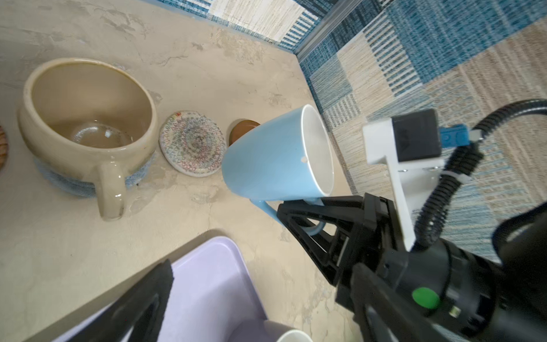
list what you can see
Two robot arms or grippers, a light blue mug, a beige mug, a speckled round coaster, a lavender tray with a purple cup-like item by it, and a patterned rug.
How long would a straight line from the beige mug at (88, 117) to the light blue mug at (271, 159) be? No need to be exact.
Roughly 21 centimetres.
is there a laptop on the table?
no, no laptop
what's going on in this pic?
A black robot gripper is holding a light blue mug over a table with a beige mug, a speckled round coaster and a pale purple tray on it.
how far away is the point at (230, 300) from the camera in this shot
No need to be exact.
About 27 centimetres.
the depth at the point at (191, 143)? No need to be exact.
29 centimetres from the camera.
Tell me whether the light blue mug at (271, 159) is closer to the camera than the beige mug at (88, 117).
yep
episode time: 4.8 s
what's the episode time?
The episode time is 4.8 s.
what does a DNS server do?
turns domain names into IP addresses
